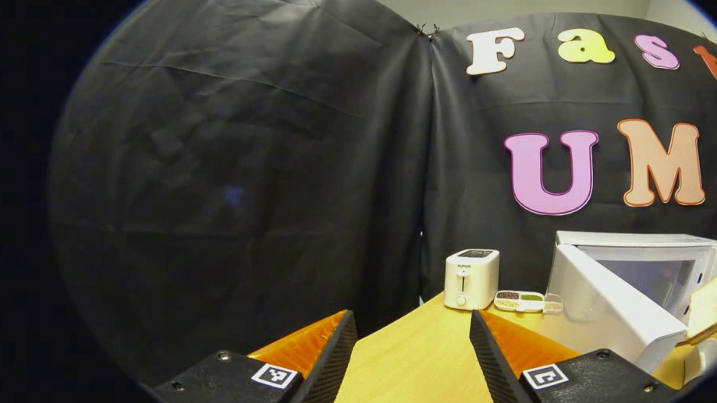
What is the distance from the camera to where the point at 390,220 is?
748 mm

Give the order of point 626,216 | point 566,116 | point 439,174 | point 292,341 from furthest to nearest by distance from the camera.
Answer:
1. point 439,174
2. point 566,116
3. point 626,216
4. point 292,341

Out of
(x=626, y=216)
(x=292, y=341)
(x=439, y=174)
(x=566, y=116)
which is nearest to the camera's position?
(x=292, y=341)

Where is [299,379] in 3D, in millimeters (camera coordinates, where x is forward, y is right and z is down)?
(68, -27, 73)

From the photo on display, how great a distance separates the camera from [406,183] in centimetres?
79.6

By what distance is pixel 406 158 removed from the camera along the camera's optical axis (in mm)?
799

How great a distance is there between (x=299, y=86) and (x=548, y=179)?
2.489ft

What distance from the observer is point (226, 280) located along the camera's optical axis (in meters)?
0.441

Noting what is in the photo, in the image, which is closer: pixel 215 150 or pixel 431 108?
pixel 215 150

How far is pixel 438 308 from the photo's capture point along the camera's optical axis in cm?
56.6

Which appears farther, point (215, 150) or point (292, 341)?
point (215, 150)

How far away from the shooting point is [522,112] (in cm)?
64.4

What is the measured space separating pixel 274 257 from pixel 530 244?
0.722 m

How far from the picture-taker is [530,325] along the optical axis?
0.404 m

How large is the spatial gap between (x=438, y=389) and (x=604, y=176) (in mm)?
730

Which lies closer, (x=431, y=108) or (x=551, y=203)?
(x=551, y=203)

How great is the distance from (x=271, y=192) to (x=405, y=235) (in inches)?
18.07

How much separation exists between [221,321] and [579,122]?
1106mm

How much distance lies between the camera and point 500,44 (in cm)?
70.5

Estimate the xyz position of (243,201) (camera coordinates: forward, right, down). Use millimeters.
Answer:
(477, -238, 0)

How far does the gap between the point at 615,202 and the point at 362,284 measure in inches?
30.86

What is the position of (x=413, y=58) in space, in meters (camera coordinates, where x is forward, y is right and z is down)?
(0.857, 0.189, -0.676)

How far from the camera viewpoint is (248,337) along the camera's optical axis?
44.7cm
